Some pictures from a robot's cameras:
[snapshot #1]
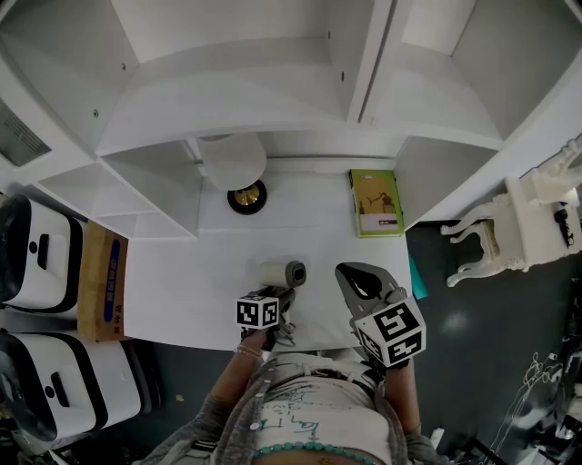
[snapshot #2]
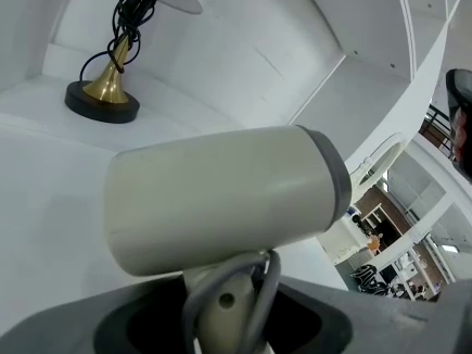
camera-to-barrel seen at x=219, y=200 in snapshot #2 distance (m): 0.064
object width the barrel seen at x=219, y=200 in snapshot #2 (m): 0.056
